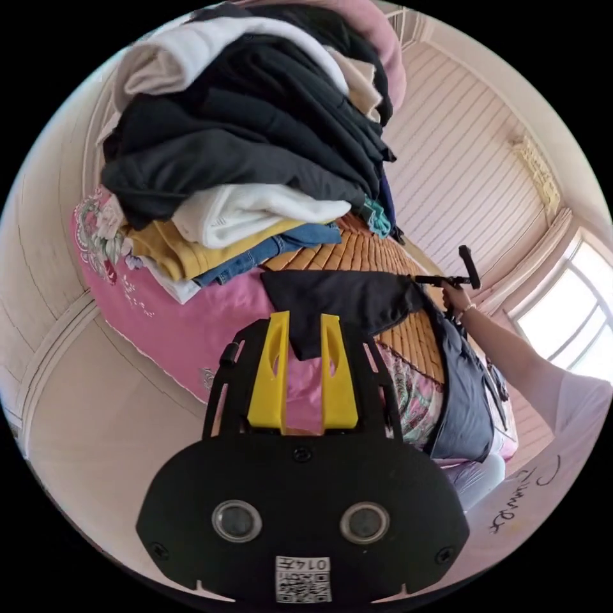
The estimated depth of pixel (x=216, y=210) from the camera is 9 centimetres.
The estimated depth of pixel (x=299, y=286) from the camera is 26 centimetres.
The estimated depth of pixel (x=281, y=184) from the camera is 11 centimetres.
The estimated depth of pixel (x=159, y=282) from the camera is 18 centimetres.
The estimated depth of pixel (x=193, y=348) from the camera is 23 centimetres.
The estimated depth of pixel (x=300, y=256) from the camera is 33 centimetres.
